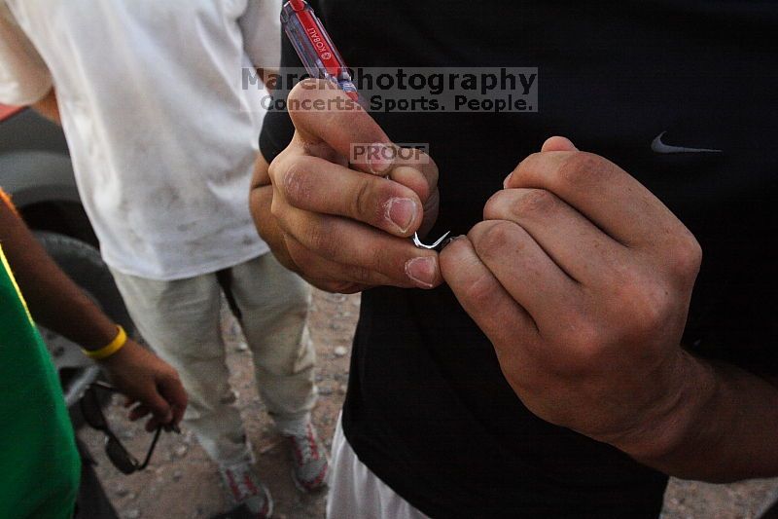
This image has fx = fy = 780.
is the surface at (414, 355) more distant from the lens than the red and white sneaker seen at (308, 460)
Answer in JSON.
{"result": false}
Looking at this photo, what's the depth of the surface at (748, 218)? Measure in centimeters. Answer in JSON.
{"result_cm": 74.8}
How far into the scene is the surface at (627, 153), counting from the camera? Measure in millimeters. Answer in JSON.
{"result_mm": 765}
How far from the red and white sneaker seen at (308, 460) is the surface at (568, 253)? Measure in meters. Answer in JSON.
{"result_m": 1.170}
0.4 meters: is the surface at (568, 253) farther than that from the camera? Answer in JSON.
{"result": true}
